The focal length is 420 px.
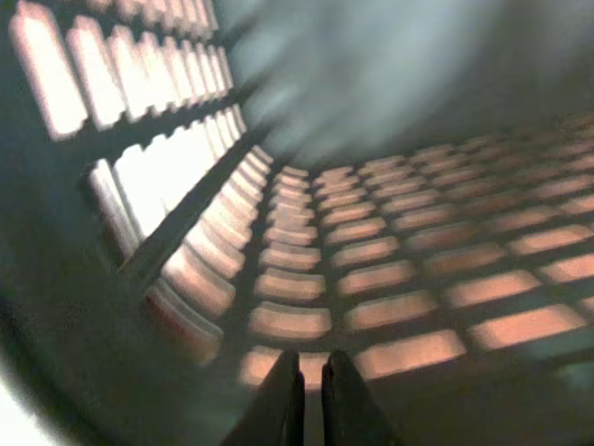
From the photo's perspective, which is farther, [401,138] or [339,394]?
[401,138]

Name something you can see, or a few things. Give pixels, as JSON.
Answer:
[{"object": "grey basket", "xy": [439, 261]}]

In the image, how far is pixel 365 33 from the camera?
306mm

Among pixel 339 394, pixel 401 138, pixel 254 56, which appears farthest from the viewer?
pixel 401 138

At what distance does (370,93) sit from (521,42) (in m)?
0.119

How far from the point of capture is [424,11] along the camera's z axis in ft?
0.989

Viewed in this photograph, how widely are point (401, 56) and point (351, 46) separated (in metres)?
0.039

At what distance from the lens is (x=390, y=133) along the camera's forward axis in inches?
13.07

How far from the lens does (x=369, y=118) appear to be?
32.8 cm

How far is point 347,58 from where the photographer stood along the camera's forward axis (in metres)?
0.312

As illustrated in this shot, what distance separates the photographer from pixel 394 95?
1.057 ft

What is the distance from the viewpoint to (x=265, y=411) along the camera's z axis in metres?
0.066

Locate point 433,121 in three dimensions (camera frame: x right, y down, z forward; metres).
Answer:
(0.107, -0.080, 0.329)

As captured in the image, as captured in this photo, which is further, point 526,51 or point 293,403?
point 526,51

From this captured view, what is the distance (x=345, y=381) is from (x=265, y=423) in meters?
0.019

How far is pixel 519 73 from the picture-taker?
318 millimetres

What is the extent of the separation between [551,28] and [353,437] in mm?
354

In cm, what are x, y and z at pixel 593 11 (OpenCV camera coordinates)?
(22.0, -15.7, 30.3)
